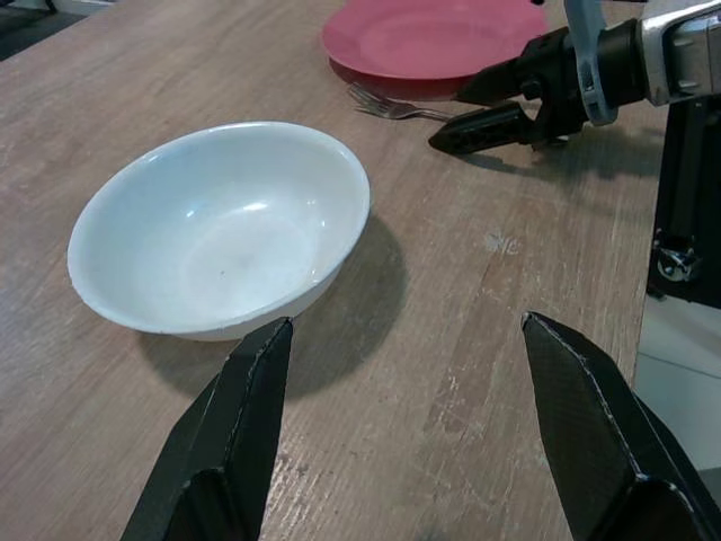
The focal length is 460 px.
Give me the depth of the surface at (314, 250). Its depth is about 0.265m.
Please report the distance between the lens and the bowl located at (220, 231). It's 0.281m away.
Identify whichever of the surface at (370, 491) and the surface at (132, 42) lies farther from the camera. My answer is the surface at (132, 42).
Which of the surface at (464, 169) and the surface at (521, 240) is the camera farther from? The surface at (464, 169).
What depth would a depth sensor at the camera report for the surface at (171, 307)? Roughly 0.240m from the viewpoint.
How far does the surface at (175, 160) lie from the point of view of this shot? Close to 0.285m.
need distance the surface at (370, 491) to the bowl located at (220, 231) Close to 0.174m.
